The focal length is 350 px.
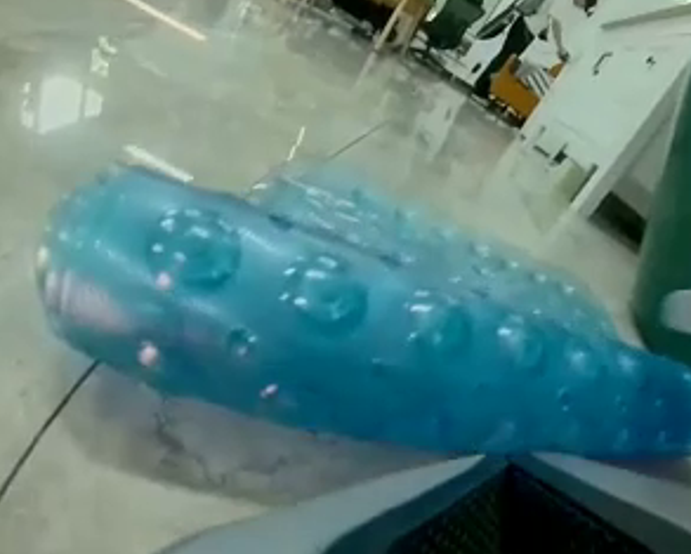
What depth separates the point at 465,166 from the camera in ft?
1.939

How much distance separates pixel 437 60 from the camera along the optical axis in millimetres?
3635

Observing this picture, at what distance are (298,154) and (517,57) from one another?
9.418 ft

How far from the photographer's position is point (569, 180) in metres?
0.927

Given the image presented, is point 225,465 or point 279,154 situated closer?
point 225,465

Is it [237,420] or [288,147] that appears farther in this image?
[288,147]

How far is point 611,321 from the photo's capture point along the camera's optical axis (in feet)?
1.081

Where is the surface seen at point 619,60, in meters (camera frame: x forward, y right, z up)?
(0.897, 0.905, 0.825)

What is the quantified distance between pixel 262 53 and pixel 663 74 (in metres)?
1.007

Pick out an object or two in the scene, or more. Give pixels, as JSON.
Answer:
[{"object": "roll", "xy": [369, 324]}]

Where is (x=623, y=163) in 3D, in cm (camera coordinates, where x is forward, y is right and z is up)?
(73.3, 72.5, 32.7)

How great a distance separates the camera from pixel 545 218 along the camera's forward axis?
0.577 meters

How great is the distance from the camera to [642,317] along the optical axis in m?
0.334

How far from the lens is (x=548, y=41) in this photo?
2.427 m

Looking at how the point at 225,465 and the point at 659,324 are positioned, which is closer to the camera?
the point at 225,465

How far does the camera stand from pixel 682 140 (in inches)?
11.35

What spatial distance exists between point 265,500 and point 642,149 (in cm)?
109.9

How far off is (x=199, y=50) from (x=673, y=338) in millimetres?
718
